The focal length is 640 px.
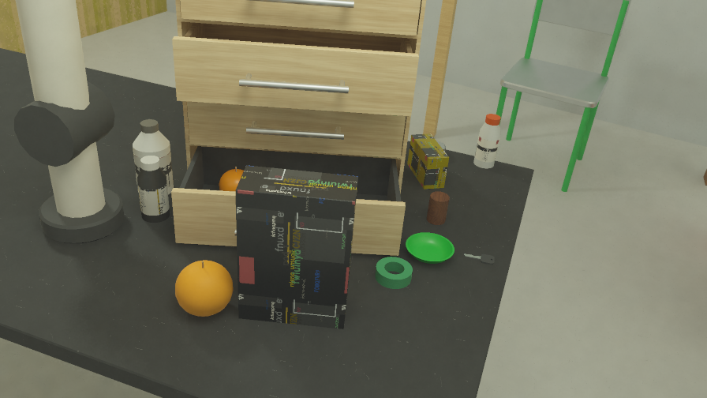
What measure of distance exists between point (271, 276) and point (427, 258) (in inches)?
12.07

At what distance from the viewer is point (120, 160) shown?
1282 mm

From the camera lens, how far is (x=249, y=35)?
3.729ft

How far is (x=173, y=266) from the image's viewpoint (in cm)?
101.5

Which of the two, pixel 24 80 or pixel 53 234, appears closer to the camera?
pixel 53 234

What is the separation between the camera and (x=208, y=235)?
104.6 cm

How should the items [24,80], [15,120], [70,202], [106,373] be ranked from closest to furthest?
1. [106,373]
2. [15,120]
3. [70,202]
4. [24,80]

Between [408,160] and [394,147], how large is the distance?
0.238 meters

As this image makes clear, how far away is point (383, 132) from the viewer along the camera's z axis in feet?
3.618

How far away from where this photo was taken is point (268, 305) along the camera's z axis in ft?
2.979

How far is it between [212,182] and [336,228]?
1.494 feet

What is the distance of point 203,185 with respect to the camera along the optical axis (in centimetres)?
120.7

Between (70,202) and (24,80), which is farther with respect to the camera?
(24,80)

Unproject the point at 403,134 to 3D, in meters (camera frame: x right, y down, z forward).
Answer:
(0.089, -0.114, 1.132)

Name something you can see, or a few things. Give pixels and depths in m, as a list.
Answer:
- key [483, 258]: 1.089 m
- box [294, 245]: 0.850 m

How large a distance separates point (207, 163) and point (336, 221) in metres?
0.450

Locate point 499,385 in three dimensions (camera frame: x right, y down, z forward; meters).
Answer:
(0.451, 0.578, 1.983)

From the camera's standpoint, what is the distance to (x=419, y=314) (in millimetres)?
962
